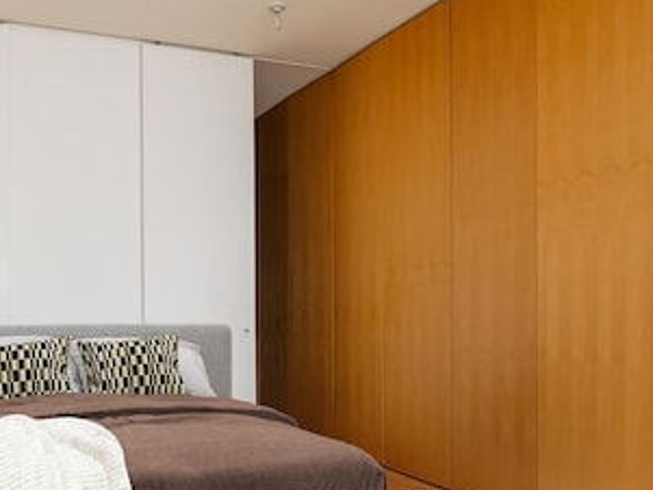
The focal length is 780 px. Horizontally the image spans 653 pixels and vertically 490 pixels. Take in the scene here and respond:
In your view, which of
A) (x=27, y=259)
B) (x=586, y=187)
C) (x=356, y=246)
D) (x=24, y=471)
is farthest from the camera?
(x=356, y=246)

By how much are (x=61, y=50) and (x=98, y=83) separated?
0.27 meters

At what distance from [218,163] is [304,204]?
3.61ft

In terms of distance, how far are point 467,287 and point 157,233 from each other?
75.3 inches

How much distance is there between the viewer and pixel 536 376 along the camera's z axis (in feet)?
12.0

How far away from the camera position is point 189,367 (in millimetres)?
4153

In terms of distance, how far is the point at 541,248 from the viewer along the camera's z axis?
12.1 feet

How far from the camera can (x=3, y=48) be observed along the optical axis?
4446 millimetres

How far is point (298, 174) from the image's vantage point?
19.8 feet

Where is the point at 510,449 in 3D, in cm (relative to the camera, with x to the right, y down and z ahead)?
(90, 101, 379)

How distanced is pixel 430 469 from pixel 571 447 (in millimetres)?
1128

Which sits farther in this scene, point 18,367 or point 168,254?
point 168,254

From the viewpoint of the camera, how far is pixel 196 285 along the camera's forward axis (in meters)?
4.87

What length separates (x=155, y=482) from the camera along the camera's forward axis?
2.18 metres

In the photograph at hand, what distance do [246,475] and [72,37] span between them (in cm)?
327

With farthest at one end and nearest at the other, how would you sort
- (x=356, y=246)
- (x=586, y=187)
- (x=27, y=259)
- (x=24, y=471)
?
(x=356, y=246) > (x=27, y=259) > (x=586, y=187) > (x=24, y=471)

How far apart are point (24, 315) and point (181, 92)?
1.68 meters

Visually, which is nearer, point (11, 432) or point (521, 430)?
point (11, 432)

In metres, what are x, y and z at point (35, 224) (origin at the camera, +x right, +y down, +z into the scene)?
(-1.69, -0.12, 4.46)

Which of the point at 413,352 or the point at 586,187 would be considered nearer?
the point at 586,187

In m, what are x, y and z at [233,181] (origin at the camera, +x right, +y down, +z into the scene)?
(-0.61, -0.40, 5.05)

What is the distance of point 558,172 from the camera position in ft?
11.8

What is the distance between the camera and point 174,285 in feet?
15.7
